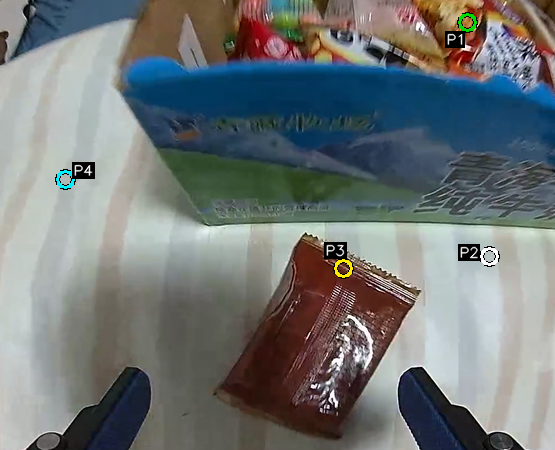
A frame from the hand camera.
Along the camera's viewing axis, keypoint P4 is 18.1 cm out.
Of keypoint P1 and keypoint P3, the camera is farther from keypoint P1.
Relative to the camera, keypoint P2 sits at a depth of 16.2 cm.
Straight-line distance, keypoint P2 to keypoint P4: 25.0 cm.
